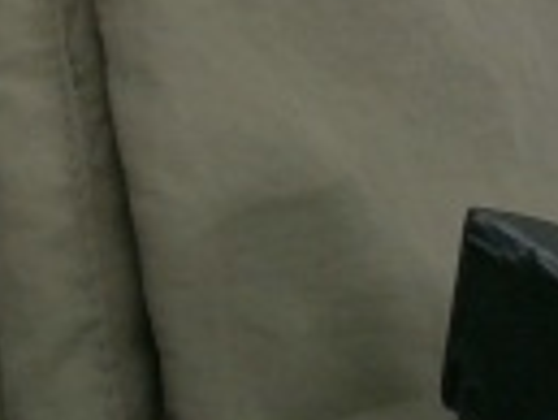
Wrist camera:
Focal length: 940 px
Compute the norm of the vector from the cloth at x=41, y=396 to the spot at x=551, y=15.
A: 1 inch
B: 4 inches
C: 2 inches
B
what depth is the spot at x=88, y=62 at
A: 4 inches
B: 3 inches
A
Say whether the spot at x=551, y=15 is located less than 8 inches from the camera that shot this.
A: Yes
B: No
A
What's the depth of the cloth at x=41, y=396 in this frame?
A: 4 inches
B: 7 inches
A
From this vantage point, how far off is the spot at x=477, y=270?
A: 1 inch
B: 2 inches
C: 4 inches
C
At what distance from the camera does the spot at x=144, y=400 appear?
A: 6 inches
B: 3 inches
B
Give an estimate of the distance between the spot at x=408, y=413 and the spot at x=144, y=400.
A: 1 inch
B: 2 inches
A
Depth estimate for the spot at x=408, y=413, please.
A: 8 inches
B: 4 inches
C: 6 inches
B
